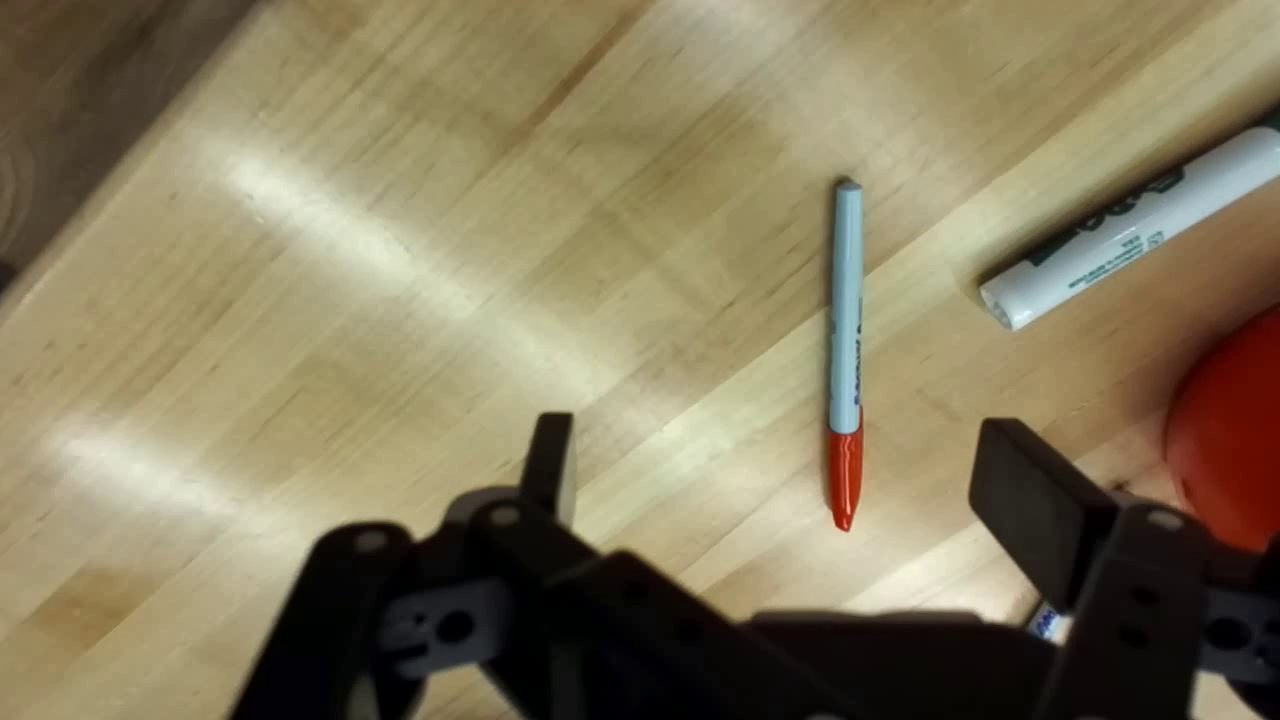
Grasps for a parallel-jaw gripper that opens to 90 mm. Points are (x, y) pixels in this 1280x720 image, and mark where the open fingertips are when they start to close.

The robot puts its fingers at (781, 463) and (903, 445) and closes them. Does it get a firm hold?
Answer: Yes

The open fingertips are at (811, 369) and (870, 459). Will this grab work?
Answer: No

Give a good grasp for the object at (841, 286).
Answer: [[796, 383], [885, 367]]

